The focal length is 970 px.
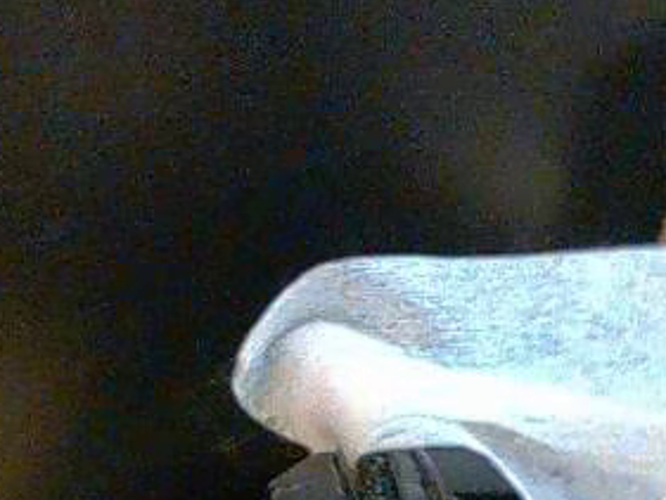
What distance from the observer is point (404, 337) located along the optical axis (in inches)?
4.36

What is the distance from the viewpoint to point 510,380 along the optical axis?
10.6cm

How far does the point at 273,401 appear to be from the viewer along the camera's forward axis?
120 millimetres

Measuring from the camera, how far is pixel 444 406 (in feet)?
0.328

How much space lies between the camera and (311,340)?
115 mm

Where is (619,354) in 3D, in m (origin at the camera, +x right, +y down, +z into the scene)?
(0.032, 0.012, 0.109)

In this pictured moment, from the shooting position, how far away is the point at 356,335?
0.374 feet

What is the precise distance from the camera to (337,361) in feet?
0.346

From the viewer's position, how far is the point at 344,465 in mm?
90

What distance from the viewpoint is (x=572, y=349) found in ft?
0.356
